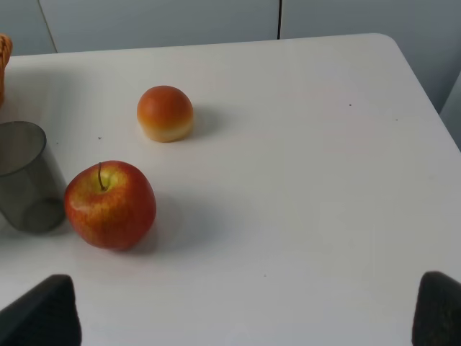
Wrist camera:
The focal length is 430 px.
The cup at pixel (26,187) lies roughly 322 mm from the fingertips.
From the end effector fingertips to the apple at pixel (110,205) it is 276 mm.
